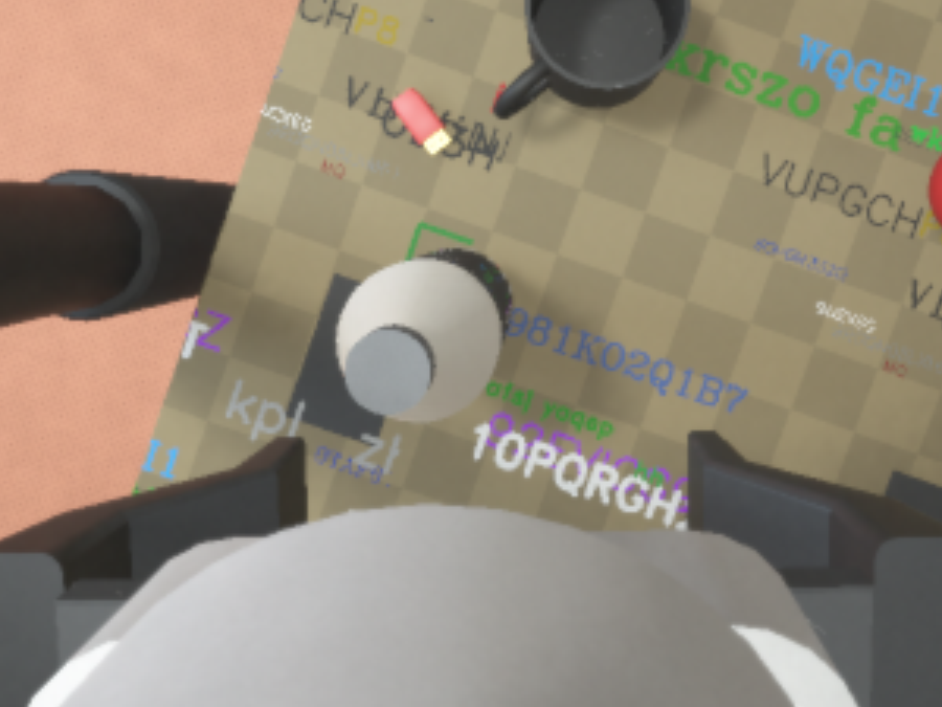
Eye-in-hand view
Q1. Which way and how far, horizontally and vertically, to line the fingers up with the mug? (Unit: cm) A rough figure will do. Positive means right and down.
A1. [+4, -16]

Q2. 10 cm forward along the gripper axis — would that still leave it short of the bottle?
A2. Yes

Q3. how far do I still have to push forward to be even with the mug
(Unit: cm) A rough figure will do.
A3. 33

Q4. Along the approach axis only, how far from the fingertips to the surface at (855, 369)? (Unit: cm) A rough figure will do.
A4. 33

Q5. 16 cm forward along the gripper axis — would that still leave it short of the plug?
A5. Yes

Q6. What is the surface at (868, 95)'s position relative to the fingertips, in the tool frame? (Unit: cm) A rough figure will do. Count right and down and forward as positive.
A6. [+21, -11, +34]

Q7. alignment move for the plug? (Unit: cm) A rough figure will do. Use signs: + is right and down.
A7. [-6, -10]

